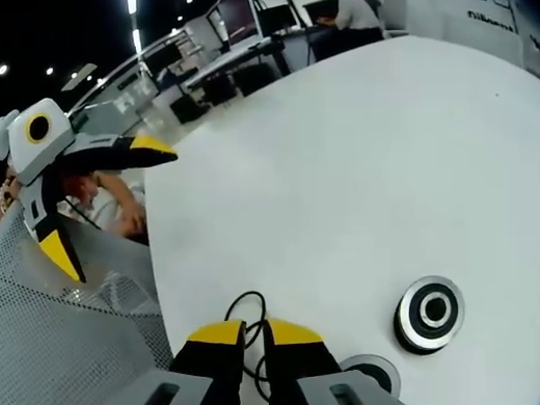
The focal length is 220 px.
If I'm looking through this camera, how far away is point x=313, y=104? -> 335 mm
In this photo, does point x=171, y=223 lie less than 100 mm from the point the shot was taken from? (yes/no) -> no
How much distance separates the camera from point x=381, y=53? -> 466 mm
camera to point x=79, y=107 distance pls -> 3404 mm
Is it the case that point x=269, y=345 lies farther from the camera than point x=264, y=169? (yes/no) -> no
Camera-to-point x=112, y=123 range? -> 4036 mm
